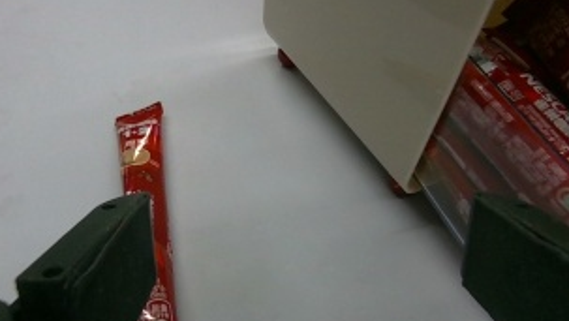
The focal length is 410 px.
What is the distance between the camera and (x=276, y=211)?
0.19 metres

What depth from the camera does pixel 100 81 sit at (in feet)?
0.82

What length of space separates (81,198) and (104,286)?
12.9 cm

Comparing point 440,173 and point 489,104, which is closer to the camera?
point 489,104

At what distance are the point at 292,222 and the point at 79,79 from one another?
0.16 meters

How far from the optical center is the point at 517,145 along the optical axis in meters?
0.13

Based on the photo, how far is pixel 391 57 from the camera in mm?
165

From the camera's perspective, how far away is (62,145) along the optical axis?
0.21 m

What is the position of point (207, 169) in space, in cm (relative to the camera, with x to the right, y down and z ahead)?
(-3.9, 0.5, 20.4)

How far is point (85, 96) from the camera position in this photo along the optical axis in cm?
23.8

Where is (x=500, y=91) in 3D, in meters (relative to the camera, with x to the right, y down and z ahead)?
(0.073, -0.023, 0.139)

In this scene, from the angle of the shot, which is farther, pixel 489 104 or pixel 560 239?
pixel 489 104

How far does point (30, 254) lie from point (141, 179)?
5.3 centimetres

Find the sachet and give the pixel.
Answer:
(162, 235)

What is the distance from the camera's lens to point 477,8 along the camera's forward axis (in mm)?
125

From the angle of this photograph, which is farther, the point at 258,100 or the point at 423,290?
the point at 258,100

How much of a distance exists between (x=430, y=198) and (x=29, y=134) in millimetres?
202

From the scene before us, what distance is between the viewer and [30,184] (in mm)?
188
